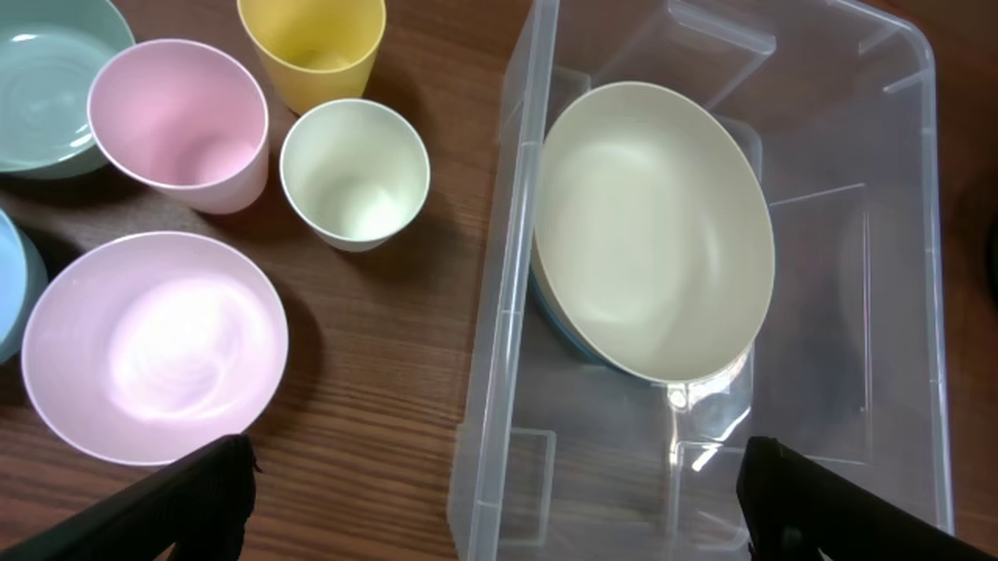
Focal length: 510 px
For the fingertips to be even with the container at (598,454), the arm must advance 20.3 cm.
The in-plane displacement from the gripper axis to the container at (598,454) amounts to 7.0 cm right and 20.1 cm down.
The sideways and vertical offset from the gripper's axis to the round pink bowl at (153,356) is 20.2 cm left and 9.5 cm down.
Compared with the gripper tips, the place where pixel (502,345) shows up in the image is higher.
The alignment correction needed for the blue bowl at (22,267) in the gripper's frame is 23.5 cm left and 3.0 cm down.
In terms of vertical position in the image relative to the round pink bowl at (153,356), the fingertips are further down.
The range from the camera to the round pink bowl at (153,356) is 29.2 cm.
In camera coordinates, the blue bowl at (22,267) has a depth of 24.7 cm.
